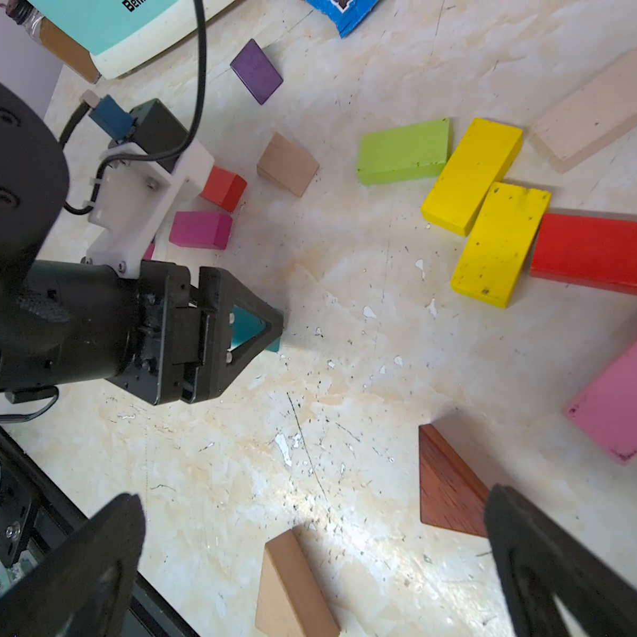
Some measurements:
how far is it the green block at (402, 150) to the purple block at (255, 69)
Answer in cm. Approx. 18 cm
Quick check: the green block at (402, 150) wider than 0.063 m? No
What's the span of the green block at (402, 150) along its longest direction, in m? Approx. 0.06 m
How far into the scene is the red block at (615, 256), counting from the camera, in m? Approx. 0.17 m
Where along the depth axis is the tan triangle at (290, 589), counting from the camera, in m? Approx. 0.20 m
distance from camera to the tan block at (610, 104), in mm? Approx. 184 mm
